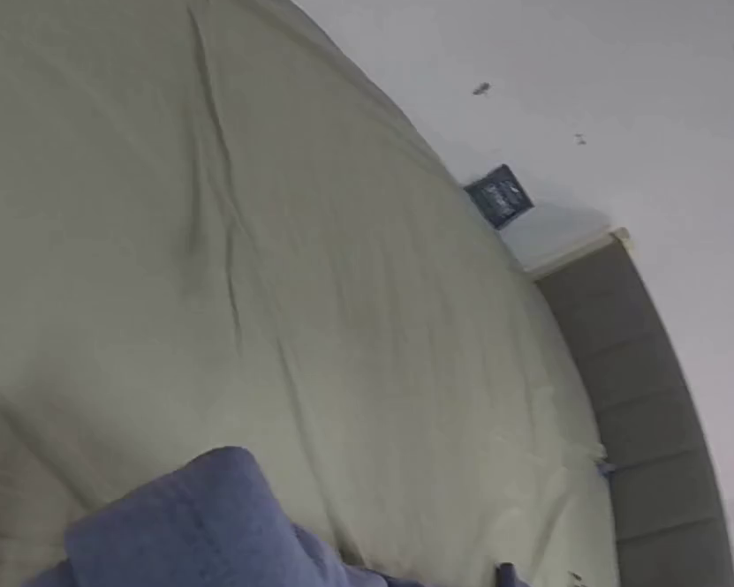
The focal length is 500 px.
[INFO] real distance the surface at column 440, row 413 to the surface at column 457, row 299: 0.240 m
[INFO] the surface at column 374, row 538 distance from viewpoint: 0.306 m
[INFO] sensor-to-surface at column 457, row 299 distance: 0.685 m
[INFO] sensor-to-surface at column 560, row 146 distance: 1.303 m
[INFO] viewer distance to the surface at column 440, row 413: 0.475 m
